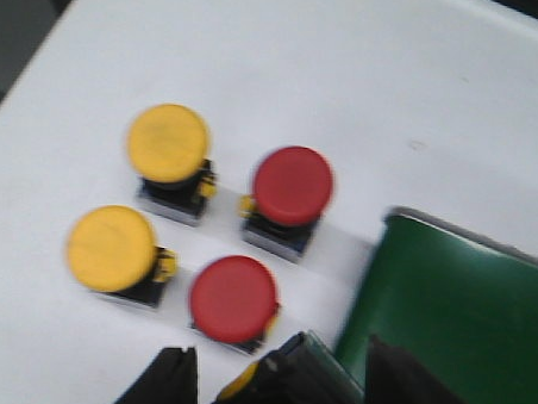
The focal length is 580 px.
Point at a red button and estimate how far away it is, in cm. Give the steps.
Pixel: (293, 184)
Endpoints: (252, 186), (332, 186)
Size in the image = 332 - 252 = 80 px
Physical size ≈ 3.6 cm
Distance = focal length × physical size / size in the image = 580 × 3.6 / 80 = 26.1 cm
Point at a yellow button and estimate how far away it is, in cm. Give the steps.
Pixel: (113, 242)
Endpoints: (67, 248), (155, 248)
Size in the image = 155 - 67 = 88 px
Physical size ≈ 3.6 cm
Distance = focal length × physical size / size in the image = 580 × 3.6 / 88 = 23.7 cm
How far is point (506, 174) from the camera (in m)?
0.349
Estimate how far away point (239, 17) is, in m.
0.365
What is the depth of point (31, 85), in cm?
34.4
